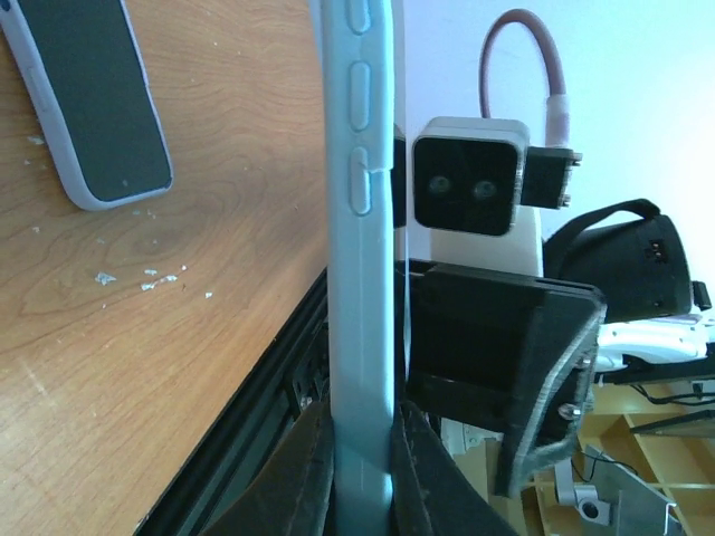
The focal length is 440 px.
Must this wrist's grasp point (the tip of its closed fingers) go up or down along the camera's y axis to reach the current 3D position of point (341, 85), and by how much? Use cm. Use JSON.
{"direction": "up", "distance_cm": 6.5}

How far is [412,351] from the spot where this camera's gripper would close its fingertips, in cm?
10.5

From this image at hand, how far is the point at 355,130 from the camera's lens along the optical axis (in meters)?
0.072

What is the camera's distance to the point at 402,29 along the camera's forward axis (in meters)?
0.640

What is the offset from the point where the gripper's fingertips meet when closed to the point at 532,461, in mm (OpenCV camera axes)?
(54, 25, 40)

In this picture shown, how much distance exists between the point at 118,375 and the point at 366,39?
224 millimetres

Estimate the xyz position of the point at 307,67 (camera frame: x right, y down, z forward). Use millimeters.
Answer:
(-63, -275, 592)

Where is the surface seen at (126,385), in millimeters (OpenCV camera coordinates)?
(-122, 63, 233)

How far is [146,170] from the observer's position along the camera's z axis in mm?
249

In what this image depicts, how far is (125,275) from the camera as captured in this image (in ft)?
0.789

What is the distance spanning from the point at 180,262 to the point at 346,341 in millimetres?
240

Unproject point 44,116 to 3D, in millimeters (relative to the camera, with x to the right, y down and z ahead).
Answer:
(-140, -69, 195)

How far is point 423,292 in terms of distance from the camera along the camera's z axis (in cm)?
18.8

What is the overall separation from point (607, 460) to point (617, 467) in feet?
0.133

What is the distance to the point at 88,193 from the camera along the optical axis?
207 mm

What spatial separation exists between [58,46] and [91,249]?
0.312ft

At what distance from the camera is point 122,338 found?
233mm

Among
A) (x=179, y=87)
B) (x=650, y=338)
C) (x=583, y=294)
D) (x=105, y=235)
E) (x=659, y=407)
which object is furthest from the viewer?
(x=659, y=407)

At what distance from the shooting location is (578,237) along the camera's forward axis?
0.248 metres

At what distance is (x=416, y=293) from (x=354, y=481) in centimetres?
11.7

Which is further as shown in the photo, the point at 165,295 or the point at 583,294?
the point at 165,295

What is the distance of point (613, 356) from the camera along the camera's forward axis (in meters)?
0.418

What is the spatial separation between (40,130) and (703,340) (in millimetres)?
520

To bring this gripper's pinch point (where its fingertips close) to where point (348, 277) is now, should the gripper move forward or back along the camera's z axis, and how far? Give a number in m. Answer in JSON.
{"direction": "back", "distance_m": 0.019}

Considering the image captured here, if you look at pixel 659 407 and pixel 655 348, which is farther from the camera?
pixel 659 407

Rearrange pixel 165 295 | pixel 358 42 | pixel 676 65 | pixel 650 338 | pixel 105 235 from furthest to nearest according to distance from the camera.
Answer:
pixel 676 65 > pixel 650 338 > pixel 165 295 > pixel 105 235 > pixel 358 42

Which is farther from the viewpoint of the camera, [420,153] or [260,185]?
[260,185]
